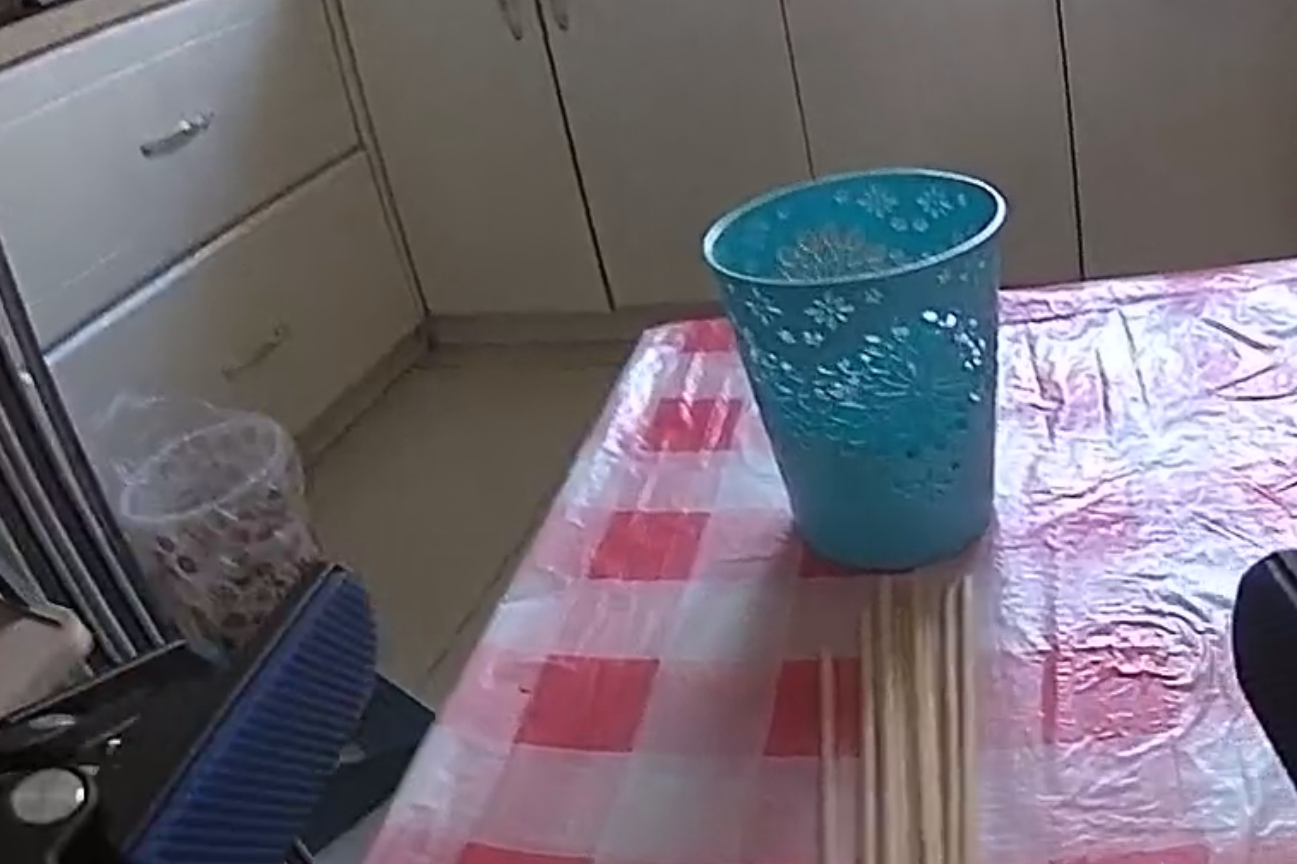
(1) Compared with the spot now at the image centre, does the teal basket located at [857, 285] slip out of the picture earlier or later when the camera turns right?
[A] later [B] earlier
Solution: A
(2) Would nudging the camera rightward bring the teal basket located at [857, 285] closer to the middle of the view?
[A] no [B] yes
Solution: B
